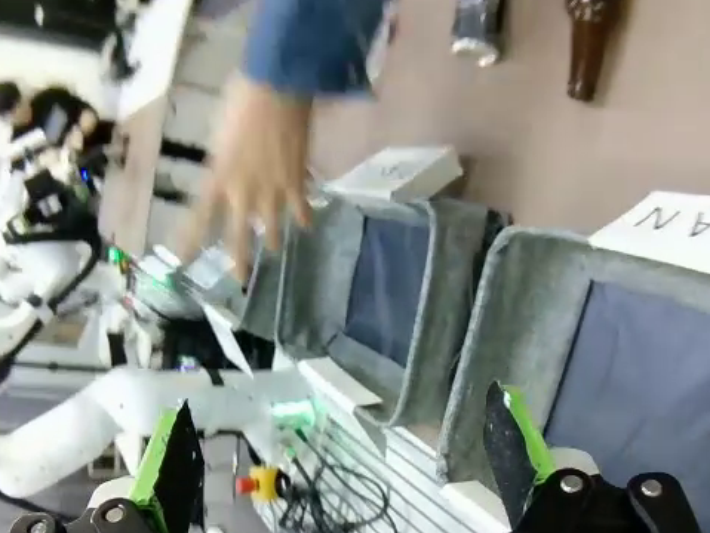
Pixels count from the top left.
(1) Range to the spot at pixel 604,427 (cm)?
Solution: The depth is 40.7 centimetres.
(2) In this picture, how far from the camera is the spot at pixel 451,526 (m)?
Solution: Looks like 0.716 metres.
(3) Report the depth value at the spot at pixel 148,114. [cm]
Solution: Around 196.8 centimetres.
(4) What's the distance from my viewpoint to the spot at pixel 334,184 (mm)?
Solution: Its depth is about 614 millimetres.
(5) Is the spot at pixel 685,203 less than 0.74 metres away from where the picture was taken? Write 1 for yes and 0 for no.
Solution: 1
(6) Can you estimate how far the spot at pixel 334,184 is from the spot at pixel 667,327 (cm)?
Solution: My estimate is 38.6 centimetres.
